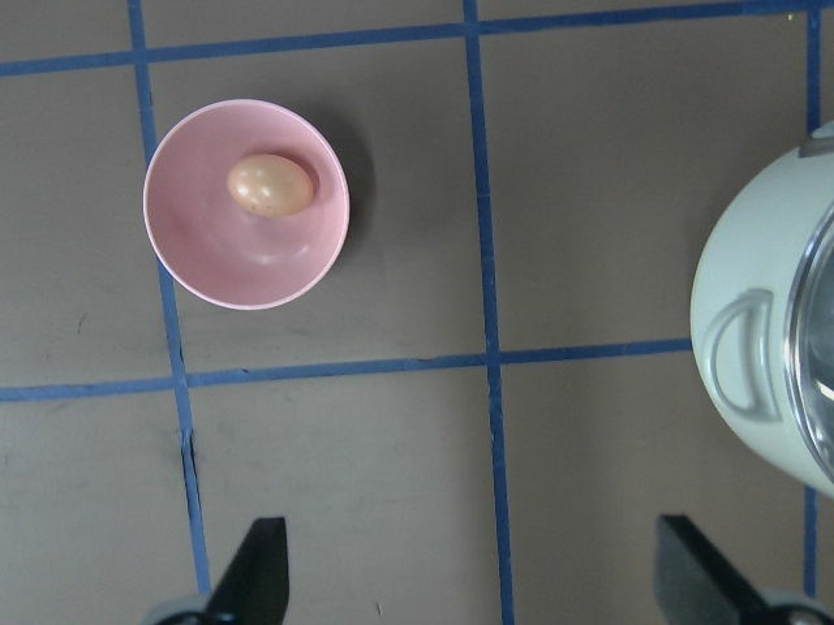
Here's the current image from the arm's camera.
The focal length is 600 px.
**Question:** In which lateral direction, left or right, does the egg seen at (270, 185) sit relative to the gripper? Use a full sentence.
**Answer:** To bring the tool in line with the egg seen at (270, 185), nudge it left.

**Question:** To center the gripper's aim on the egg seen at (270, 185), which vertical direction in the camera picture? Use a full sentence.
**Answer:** In the camera picture, the vertical way to aim at the egg seen at (270, 185) is up.

